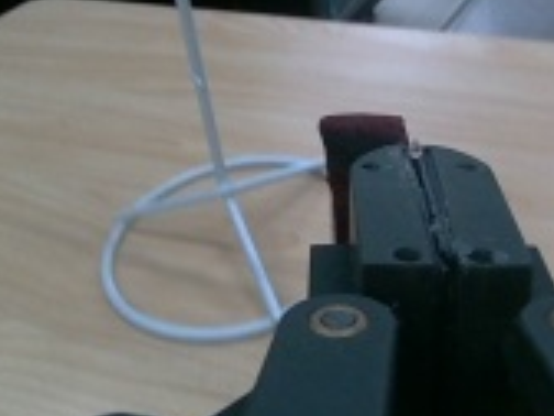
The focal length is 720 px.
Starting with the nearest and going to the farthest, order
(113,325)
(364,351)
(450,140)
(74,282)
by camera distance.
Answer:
(364,351)
(113,325)
(74,282)
(450,140)

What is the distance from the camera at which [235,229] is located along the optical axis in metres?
0.35

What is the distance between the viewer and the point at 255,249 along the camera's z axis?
0.34 m

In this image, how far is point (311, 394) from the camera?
6.2 cm

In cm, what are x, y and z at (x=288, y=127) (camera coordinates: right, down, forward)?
(0.8, -5.1, 45.0)

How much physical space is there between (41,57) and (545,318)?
1.926 ft

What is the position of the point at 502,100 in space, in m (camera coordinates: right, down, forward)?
(0.142, -0.067, 0.435)

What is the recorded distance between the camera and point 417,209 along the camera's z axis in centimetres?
9.2

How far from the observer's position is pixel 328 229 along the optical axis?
0.36 m

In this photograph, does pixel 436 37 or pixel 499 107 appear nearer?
pixel 499 107

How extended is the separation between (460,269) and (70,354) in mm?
280

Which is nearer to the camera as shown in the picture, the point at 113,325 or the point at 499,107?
the point at 113,325

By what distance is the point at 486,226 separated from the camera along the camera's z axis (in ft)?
0.28

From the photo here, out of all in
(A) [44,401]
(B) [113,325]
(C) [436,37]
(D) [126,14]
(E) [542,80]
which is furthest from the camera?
(D) [126,14]

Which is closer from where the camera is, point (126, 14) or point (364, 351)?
point (364, 351)

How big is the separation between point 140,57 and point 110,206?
0.642 ft

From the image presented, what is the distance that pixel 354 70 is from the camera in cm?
49.6

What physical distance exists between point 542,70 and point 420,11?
5.949 feet

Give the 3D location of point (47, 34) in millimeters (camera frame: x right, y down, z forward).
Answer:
(-196, -150, 638)

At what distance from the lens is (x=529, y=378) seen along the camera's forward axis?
68 millimetres

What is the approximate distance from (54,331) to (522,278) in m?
0.30

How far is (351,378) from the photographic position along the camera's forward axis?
0.209 ft

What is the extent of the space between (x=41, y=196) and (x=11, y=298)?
0.278 ft
